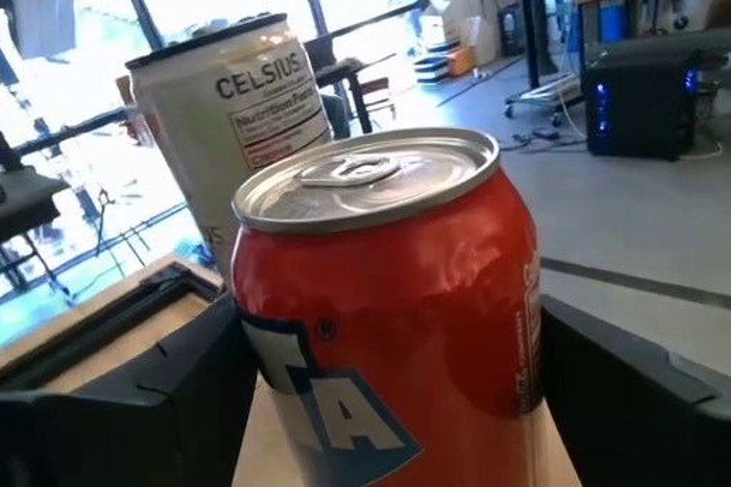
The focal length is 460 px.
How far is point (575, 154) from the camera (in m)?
2.74
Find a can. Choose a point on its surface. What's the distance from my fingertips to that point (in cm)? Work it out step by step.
Where the fingertips would meet: pixel (407, 313), depth: about 10.9 cm
Can: pixel (385, 275), depth: about 7.4 cm
Ahead = object depth - fingertip depth = 7.4 - 10.9 = -3.5 cm
Right of the fingertips: about -0.7 cm
Down from the fingertips: about -1.2 cm
Distance = sqrt(ahead^2 + right^2 + down^2) = sqrt((-3.5)^2 + (-0.7)^2 + (-1.2)^2) = 3.8 cm
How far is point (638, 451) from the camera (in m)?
0.07
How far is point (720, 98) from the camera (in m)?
2.77
